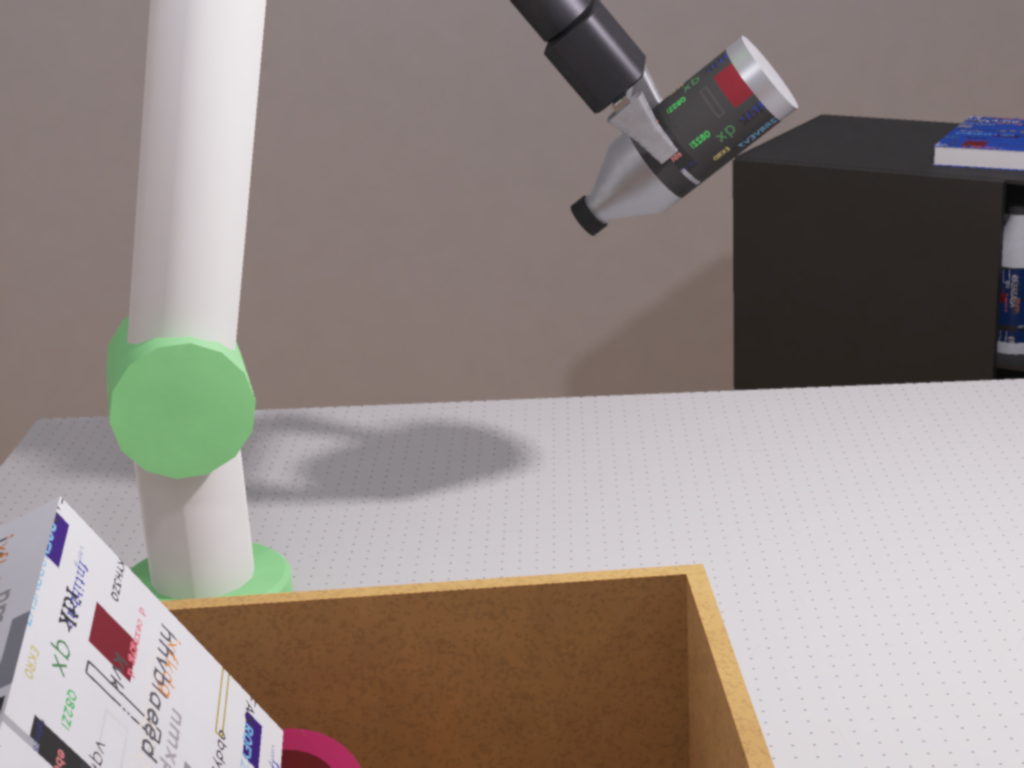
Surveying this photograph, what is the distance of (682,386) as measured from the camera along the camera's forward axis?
3.764 meters

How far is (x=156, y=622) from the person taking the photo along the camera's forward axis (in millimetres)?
801

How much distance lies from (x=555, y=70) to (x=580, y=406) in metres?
1.907

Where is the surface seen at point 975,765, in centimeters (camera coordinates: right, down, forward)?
(29.6, 24.4, 104.8)

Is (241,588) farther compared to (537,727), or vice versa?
(241,588)

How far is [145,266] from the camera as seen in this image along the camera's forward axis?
1.166 m

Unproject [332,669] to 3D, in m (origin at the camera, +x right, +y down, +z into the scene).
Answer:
(-0.105, 0.167, 0.960)

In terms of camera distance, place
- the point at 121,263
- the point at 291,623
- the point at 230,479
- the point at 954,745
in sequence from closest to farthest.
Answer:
the point at 291,623, the point at 954,745, the point at 230,479, the point at 121,263

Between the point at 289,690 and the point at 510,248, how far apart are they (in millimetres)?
2648

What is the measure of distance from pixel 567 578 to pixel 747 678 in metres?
0.268

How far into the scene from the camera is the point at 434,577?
1334mm

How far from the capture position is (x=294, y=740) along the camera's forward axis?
88.4 cm

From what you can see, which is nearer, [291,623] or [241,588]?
[291,623]

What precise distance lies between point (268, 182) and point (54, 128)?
438mm

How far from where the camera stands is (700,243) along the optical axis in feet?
11.995

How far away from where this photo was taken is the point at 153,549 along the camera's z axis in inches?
48.92

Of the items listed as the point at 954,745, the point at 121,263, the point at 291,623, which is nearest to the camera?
the point at 291,623

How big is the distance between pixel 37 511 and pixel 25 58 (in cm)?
265.0

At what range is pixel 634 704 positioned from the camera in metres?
0.978

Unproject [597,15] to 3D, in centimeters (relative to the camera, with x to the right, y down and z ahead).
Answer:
(6.3, -27.0, 120.1)

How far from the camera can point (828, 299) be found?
2.164 m

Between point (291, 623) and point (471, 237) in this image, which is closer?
point (291, 623)

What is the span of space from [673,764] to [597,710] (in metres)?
0.061
